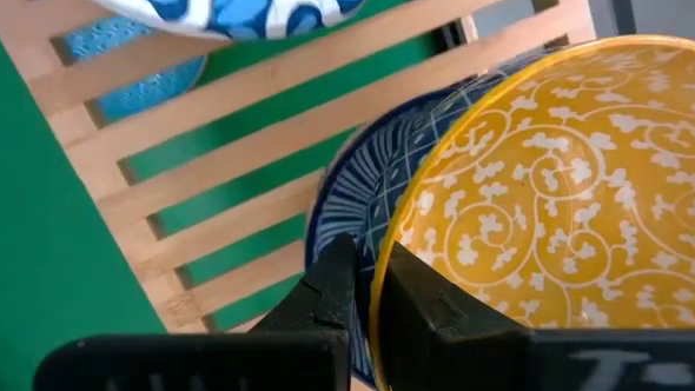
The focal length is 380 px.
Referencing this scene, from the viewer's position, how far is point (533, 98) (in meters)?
0.115

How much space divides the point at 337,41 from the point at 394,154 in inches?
3.13

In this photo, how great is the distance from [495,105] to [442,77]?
0.203 feet

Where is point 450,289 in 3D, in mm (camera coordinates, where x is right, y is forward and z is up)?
(19, 72, -17)

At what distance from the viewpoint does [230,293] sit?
0.173 metres

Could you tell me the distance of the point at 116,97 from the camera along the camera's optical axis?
0.868ft

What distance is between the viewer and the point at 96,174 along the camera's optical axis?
15.1 centimetres

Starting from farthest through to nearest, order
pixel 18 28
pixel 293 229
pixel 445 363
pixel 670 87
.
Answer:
pixel 293 229, pixel 18 28, pixel 670 87, pixel 445 363

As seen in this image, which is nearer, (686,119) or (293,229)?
(686,119)

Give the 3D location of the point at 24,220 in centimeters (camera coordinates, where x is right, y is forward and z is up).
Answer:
(-26.2, 30.1, -2.1)

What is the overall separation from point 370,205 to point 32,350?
0.380m

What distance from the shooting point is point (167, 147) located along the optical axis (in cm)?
30.7

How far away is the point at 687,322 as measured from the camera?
13.0 cm

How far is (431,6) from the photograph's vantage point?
16.5 cm

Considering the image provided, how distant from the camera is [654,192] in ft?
0.430

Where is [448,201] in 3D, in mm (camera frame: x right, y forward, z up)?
(34, 131, -2)

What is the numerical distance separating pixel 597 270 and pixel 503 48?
100mm

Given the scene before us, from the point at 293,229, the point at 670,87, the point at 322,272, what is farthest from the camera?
the point at 293,229

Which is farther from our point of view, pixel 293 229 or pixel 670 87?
pixel 293 229

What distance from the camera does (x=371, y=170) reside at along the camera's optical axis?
11.1 centimetres

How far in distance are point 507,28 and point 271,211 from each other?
0.433ft

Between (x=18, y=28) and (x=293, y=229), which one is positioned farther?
(x=293, y=229)

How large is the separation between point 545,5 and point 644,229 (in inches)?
4.27
